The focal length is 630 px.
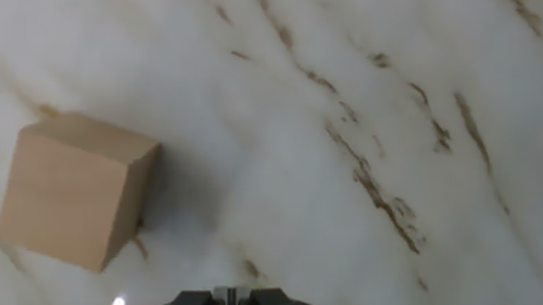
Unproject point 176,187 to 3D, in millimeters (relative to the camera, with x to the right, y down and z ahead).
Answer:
(-53, 19, 350)

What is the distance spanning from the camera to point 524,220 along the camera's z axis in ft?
1.101

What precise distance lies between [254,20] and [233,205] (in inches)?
4.01

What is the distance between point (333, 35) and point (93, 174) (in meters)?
0.140

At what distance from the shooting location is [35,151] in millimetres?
294

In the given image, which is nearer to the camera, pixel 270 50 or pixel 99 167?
pixel 99 167

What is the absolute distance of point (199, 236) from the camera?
1.162 feet

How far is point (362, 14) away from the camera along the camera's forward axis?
1.059ft

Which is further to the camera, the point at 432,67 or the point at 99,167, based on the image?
the point at 432,67

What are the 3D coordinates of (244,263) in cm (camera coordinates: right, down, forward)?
(-1.5, 6.2, 35.5)

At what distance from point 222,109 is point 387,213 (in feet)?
0.344

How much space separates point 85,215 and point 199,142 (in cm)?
7.6

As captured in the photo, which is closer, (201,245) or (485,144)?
(485,144)

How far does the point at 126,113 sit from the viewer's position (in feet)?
1.131

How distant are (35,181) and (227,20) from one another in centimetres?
12.7

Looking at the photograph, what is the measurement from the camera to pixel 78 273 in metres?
0.365

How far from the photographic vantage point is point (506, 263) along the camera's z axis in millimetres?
341

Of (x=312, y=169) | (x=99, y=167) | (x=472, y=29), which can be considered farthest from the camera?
(x=312, y=169)

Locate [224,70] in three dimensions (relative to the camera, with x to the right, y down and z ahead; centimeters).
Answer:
(-2.5, -4.4, 33.5)

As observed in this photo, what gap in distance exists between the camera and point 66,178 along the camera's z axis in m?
0.295

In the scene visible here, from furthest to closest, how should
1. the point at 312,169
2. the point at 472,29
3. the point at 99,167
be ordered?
the point at 312,169 > the point at 472,29 > the point at 99,167

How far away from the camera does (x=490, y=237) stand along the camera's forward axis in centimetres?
33.9

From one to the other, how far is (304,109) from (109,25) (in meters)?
0.115
